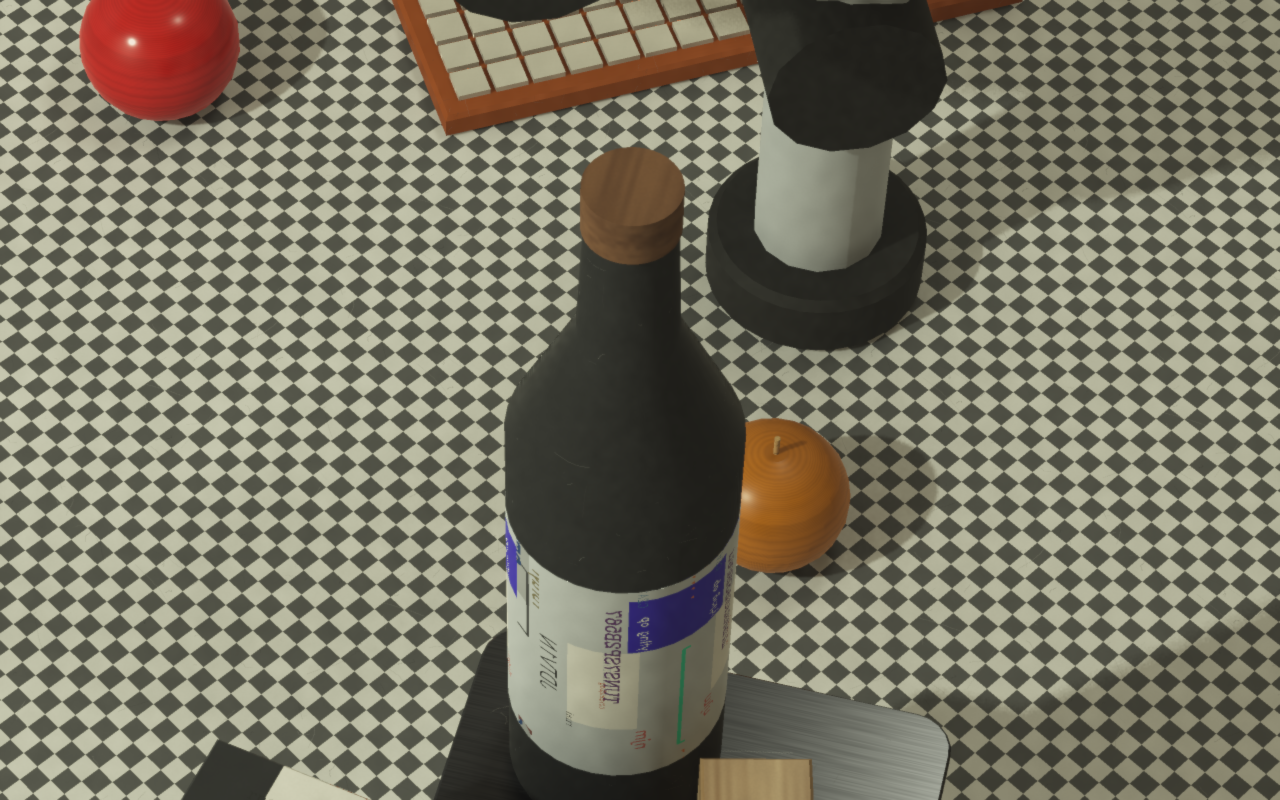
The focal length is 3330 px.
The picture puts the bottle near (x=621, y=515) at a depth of one hundred two centimetres.
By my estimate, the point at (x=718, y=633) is one hundred ten centimetres from the camera.
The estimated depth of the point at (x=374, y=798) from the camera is one hundred thirty-eight centimetres.
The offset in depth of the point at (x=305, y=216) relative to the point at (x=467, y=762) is thirty-nine centimetres.
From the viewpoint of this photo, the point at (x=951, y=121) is one hundred sixty-two centimetres away.
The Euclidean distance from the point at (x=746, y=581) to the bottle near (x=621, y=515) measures forty-four centimetres.
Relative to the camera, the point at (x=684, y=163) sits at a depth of one hundred sixty centimetres.
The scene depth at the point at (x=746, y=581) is one hundred forty-five centimetres.
